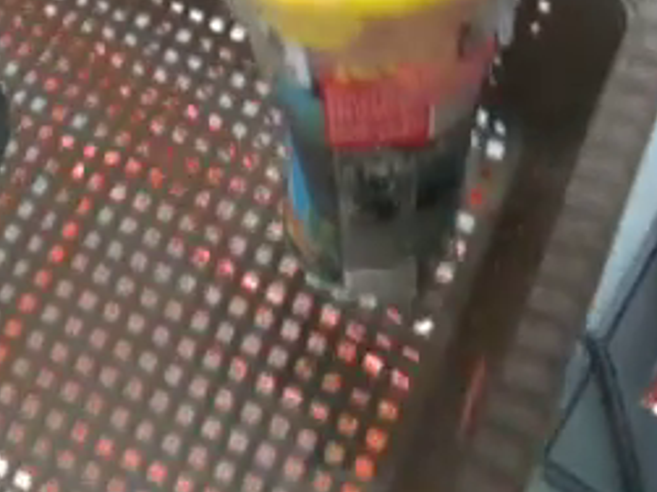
At what distance from the camera does pixel 619,105 appear? Looks like 275 mm.
Estimate, in the real 3D scene, the distance from pixel 297,370 to pixel 192,427. Roughly 45 mm.
please estimate depth for pixel 192,427 It's 328 mm away.
